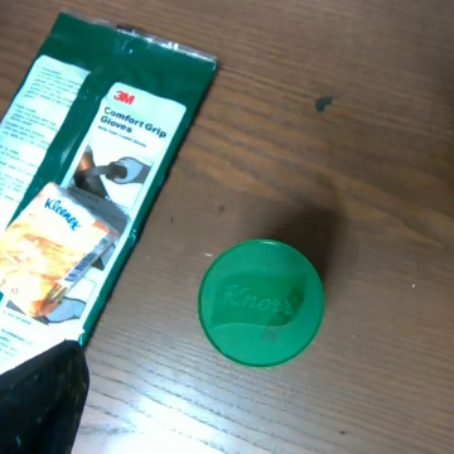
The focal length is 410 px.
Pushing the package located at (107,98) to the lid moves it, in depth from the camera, closer
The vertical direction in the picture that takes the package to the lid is down.
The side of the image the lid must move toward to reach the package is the left.
